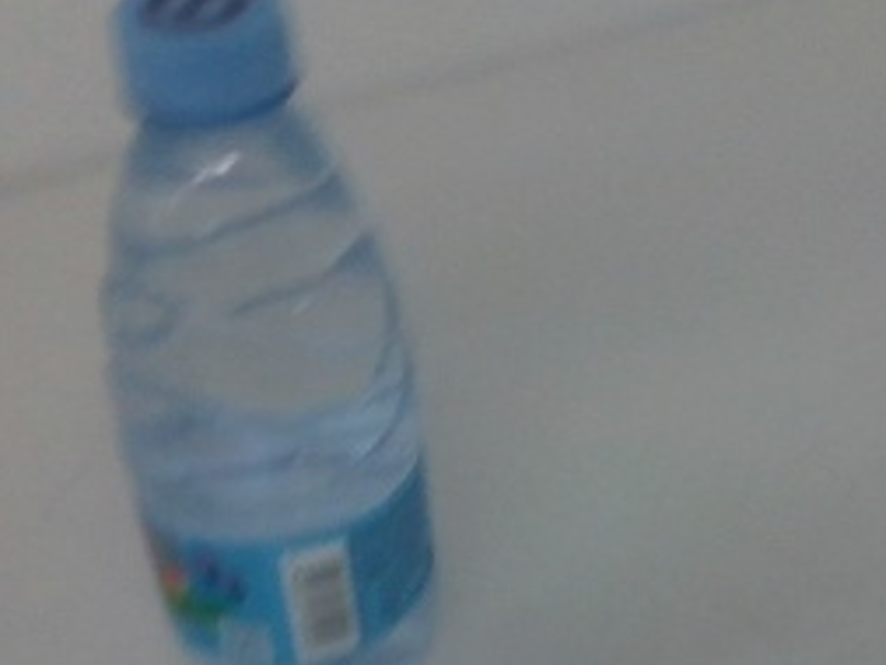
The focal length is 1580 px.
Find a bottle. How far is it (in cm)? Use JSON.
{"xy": [260, 351], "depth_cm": 31.6}
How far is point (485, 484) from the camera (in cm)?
44.3
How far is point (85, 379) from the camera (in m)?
0.483
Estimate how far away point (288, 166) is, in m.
0.304
